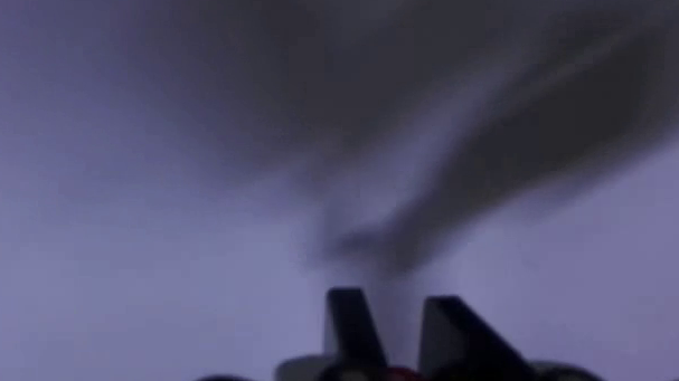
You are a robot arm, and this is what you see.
> How much is the distance from the surface at (x=176, y=64) to the surface at (x=418, y=199) in cm? A rough figure will do. Leave out the unit.
6
> How far is the surface at (x=326, y=103) from where the picture was taken in cm? A rough figure will do. Leave out the unit.
18
> Compute the depth of the surface at (x=234, y=299) in camera coordinates. I need it in cm. A rough figure will do. Leave out the unit.
20
